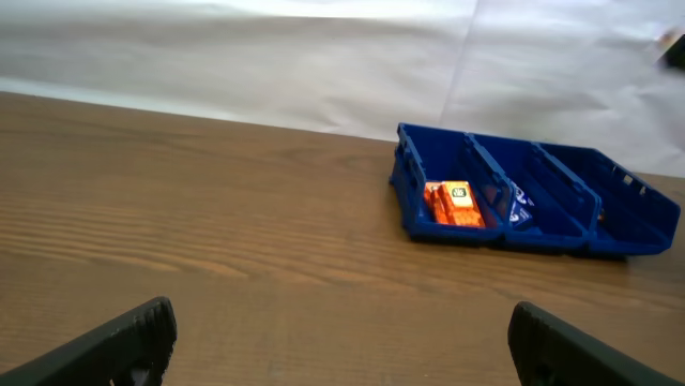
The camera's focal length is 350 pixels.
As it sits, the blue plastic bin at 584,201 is 8.3 centimeters tall.
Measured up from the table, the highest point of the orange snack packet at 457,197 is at 5.4 centimeters.
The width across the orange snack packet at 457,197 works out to 3.5 centimeters.
